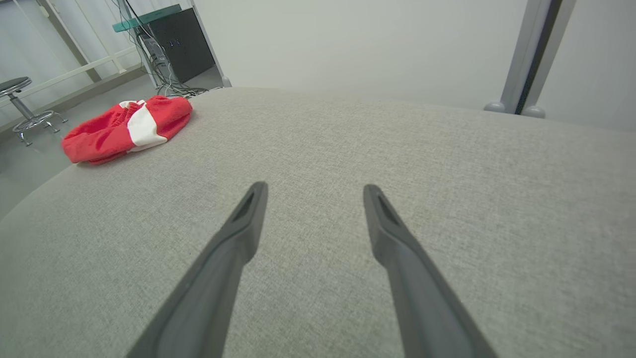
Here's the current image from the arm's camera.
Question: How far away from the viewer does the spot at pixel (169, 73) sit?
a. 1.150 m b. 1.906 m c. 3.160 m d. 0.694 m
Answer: b

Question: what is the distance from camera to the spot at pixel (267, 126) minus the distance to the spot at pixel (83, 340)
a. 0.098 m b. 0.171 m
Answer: b

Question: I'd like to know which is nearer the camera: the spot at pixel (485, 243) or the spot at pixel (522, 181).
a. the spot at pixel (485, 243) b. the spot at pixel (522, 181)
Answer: a

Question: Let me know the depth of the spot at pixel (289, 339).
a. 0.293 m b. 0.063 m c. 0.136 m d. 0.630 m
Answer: c

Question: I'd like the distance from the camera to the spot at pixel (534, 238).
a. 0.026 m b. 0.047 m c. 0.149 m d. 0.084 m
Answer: c

